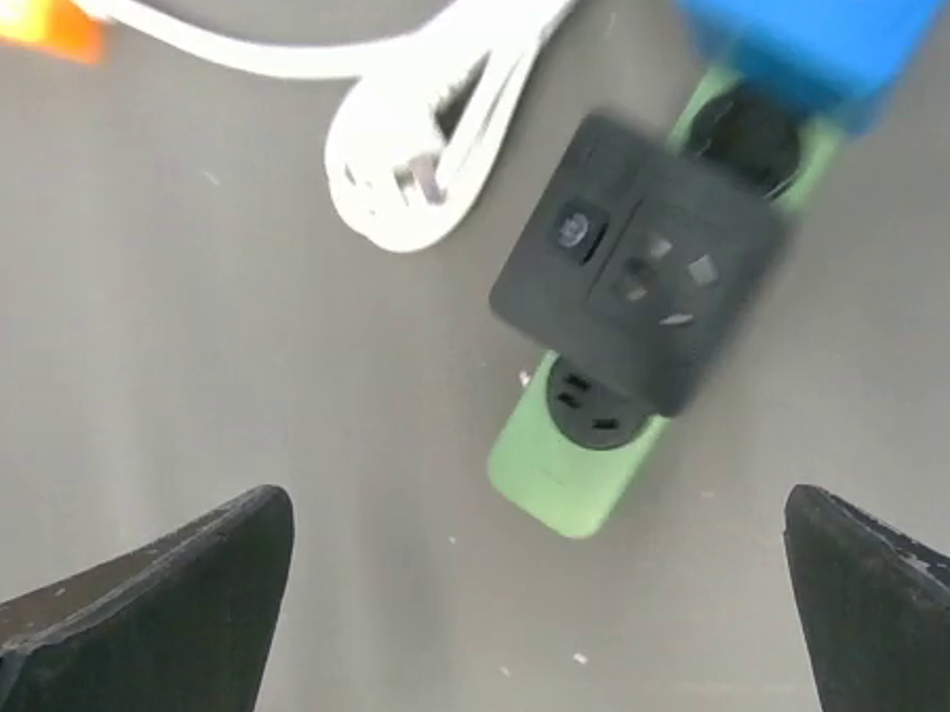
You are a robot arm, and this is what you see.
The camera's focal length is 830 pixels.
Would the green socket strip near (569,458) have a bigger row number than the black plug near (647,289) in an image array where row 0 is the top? yes
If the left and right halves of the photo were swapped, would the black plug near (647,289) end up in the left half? yes
